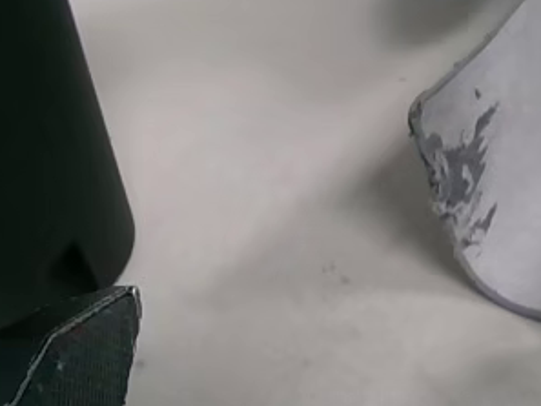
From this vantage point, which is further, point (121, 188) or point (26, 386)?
point (121, 188)

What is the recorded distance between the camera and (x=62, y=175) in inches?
5.79

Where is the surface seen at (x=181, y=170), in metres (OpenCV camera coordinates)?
(-0.025, -0.009, 0.206)

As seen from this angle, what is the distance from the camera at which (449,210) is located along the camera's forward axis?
157mm

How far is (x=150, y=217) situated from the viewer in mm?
194

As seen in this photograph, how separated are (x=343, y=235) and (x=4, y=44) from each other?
8.8cm

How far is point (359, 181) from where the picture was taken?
0.621 feet

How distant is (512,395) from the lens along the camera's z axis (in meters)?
0.136

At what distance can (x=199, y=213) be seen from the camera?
0.191m

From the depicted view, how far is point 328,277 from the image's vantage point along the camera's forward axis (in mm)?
167

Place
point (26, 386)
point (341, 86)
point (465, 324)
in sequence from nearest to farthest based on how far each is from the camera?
point (26, 386)
point (465, 324)
point (341, 86)

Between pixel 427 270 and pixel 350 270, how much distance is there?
18 millimetres

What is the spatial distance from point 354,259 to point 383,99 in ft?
0.212

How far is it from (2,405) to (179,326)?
0.099m

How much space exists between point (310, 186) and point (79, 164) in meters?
0.064

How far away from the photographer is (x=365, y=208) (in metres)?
0.181

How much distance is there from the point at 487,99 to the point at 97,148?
0.281 feet

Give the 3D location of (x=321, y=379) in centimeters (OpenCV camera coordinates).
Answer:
(1.1, 3.7, 14.8)

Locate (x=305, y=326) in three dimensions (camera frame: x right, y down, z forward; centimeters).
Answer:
(0.8, 2.8, 15.8)

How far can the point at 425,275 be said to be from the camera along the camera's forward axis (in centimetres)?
16.1

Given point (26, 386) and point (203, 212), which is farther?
point (203, 212)

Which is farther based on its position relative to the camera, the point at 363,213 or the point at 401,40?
the point at 401,40

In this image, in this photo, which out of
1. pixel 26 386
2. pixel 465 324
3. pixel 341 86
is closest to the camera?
pixel 26 386
